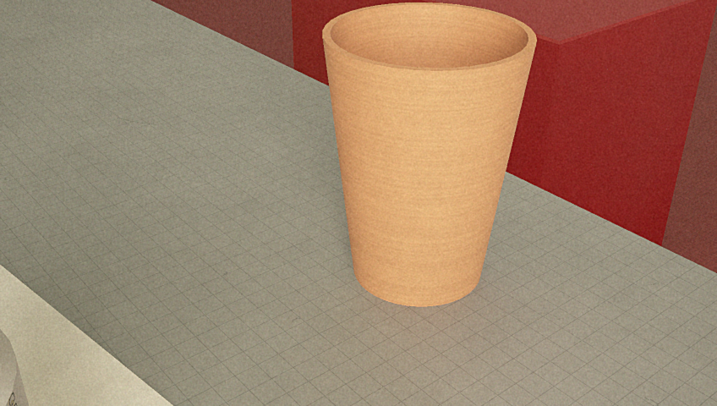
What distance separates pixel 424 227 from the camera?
1.024 feet

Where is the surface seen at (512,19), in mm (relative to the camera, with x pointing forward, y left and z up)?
(322, -61, 73)

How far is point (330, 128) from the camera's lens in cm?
48.9

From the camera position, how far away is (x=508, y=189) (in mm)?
424

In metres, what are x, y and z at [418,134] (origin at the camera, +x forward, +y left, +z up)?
(0.288, -0.021, 0.024)

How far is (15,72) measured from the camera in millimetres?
567

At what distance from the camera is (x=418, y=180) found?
29.9 cm

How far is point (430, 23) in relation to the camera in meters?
0.343

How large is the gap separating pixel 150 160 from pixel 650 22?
1172mm

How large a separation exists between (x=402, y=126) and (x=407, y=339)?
0.285 feet

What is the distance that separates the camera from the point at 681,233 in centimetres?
189.8

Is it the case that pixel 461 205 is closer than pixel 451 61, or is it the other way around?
pixel 461 205

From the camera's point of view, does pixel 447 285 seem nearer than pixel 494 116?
No

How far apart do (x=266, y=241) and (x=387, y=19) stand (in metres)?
0.117

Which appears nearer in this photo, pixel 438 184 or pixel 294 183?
pixel 438 184

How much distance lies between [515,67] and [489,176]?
0.045 m

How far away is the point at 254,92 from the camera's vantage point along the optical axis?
0.538 meters
